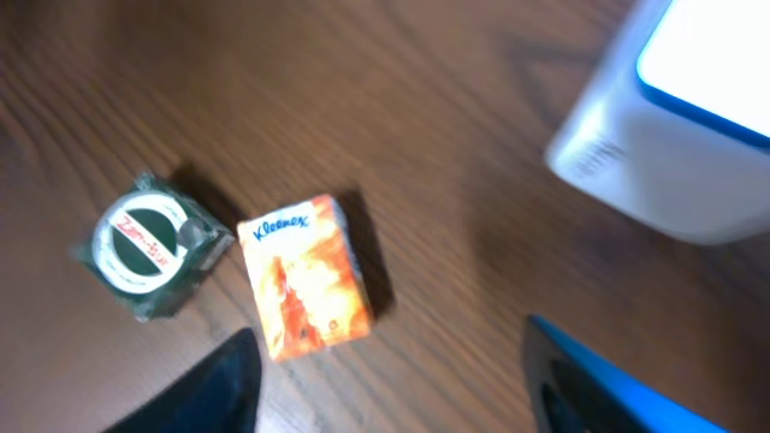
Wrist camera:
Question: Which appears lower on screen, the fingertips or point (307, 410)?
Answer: Point (307, 410) is lower in the 2D image.

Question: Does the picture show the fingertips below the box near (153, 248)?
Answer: Yes.

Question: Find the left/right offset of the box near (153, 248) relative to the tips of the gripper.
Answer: Something like 5 inches left.

